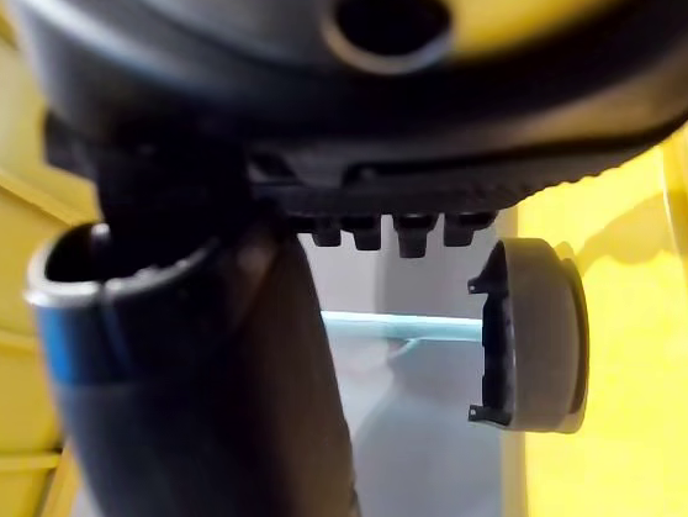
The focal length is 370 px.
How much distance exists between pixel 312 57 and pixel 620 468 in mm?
174

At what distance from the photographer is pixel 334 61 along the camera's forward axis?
0.051 metres

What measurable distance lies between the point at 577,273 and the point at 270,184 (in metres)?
0.155

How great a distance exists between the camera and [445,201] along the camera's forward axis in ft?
0.231

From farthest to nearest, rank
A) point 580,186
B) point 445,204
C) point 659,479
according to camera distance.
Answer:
1. point 580,186
2. point 659,479
3. point 445,204

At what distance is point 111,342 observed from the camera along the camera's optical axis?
0.049m

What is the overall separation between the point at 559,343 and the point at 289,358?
0.467 feet

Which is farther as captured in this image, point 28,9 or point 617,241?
point 617,241

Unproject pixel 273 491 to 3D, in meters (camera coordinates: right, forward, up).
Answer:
(-0.012, 0.061, -0.038)

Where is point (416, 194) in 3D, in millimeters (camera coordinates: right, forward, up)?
(13, 67, 11)

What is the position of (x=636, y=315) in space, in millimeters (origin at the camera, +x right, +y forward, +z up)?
(106, 131, -21)

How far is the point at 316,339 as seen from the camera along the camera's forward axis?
0.233 feet

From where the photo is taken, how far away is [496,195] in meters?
0.069

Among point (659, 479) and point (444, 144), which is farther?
point (659, 479)

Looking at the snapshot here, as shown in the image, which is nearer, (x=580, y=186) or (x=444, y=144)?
(x=444, y=144)

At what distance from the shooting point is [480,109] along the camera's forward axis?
5.3 centimetres

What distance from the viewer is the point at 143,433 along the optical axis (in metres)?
0.053

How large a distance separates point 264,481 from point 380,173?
0.053m

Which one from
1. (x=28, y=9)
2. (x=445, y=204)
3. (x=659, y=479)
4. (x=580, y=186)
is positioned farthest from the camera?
(x=580, y=186)

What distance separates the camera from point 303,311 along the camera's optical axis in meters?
0.068

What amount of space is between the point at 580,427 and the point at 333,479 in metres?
0.144

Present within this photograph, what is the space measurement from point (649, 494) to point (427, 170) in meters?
0.138

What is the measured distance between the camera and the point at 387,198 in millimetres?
68
